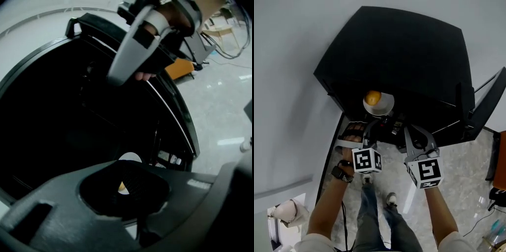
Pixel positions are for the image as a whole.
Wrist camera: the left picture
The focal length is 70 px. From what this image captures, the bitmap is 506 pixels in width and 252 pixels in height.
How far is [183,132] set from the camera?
321 millimetres

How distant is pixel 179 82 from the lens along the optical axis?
1099 mm

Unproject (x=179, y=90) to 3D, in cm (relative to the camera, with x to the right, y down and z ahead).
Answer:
(90.5, -58.9, 104.8)

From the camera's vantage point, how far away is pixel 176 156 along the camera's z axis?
0.461 m

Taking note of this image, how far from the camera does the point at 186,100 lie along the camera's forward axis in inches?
35.58

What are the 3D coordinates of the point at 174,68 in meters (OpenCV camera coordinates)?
(0.797, -0.906, 0.911)

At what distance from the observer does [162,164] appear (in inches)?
19.15

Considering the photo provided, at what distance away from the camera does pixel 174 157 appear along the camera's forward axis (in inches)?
18.12

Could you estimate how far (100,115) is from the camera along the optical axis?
15.92 inches

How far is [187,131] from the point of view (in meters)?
0.307
